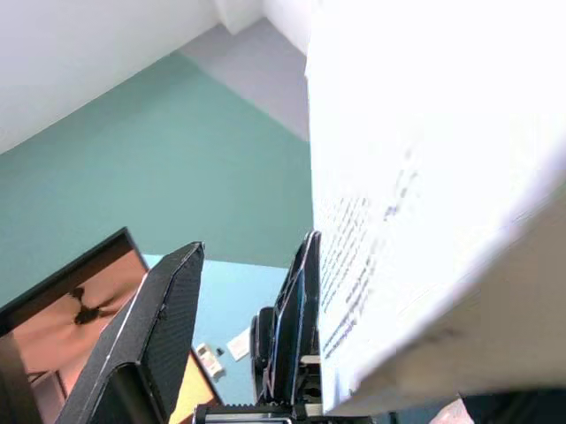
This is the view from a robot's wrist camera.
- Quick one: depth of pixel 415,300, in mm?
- 77 millimetres.
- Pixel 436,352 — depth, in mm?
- Maybe 77 millimetres.
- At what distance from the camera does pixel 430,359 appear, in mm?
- Pixel 430,359 sits about 76 millimetres away.
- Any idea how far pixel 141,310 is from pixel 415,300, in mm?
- Approximately 59 millimetres.
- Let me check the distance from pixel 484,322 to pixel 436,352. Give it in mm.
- I get 12 millimetres.
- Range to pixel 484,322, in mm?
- I'd estimate 75 millimetres.
